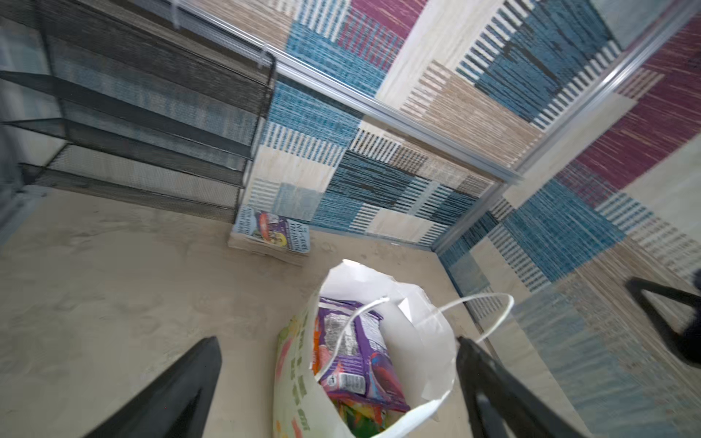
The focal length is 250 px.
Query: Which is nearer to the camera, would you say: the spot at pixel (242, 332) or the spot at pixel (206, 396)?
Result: the spot at pixel (206, 396)
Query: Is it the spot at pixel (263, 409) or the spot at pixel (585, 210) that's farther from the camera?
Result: the spot at pixel (585, 210)
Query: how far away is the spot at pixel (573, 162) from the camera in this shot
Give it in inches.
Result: 26.7 inches
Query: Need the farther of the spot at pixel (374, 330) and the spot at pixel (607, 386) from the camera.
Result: the spot at pixel (607, 386)
